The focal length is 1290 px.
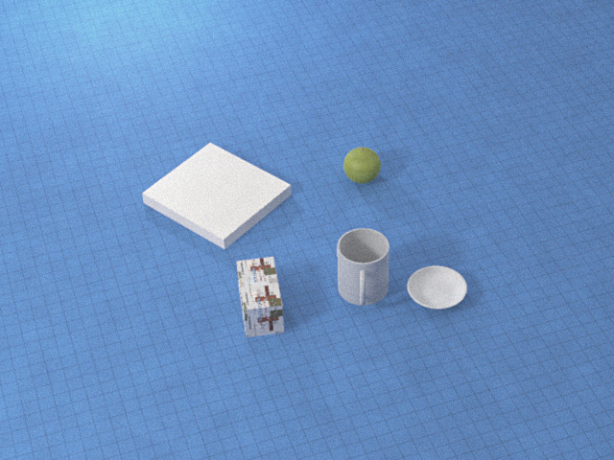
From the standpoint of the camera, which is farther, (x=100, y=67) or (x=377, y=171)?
(x=100, y=67)

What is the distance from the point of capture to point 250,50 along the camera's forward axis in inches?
112.88

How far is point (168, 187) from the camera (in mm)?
2496

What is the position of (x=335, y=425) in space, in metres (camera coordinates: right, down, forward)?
(0.046, 0.317, 2.096)

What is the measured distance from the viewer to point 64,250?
2.414 m

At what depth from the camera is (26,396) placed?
2159mm

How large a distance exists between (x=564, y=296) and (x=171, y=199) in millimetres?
760

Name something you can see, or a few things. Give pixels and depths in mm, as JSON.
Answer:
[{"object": "bowl", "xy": [436, 287], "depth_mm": 2310}]

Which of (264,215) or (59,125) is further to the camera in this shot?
(59,125)

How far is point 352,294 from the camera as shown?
2277 millimetres

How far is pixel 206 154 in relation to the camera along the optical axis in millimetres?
2565

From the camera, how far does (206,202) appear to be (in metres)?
2.461

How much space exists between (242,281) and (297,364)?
177 millimetres

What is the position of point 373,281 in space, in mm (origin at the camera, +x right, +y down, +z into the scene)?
(116, 90, 2253)

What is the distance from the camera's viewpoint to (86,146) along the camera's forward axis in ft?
8.653

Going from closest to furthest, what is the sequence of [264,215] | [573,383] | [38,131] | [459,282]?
[573,383]
[459,282]
[264,215]
[38,131]

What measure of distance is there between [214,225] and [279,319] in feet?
0.921

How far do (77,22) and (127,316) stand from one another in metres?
0.952
